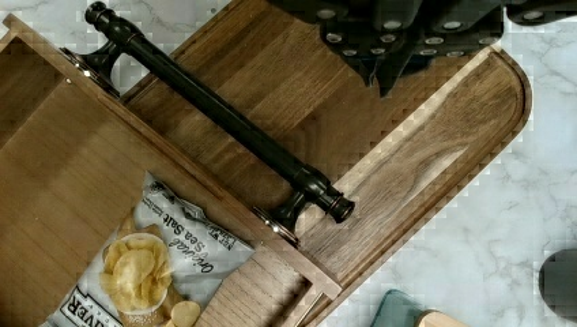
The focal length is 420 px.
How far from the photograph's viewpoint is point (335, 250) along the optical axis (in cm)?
42.1

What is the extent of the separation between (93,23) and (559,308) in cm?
53.1

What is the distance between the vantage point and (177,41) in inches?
18.57

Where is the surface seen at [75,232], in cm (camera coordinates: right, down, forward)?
(-21.7, 7.2, 41.6)

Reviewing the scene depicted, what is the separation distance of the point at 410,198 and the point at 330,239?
0.302ft

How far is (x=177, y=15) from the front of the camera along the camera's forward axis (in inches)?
18.77

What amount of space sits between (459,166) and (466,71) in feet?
0.337

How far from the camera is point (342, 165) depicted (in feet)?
1.431

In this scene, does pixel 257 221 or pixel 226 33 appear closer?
pixel 257 221

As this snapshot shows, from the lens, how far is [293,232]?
0.358 metres

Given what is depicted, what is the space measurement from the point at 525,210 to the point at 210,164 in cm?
32.7

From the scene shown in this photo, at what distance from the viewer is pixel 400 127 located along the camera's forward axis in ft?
1.446

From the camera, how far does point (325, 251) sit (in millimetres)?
420

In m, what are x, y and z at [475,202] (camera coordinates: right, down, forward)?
(0.185, 0.044, 0.431)

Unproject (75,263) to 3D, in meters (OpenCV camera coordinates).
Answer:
(-0.213, 0.102, 0.410)

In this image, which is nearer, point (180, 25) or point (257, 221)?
point (257, 221)

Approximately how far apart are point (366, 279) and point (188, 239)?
0.183m

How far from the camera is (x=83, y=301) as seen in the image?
0.367 m

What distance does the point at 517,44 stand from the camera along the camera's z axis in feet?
1.488

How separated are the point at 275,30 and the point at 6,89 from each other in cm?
27.4
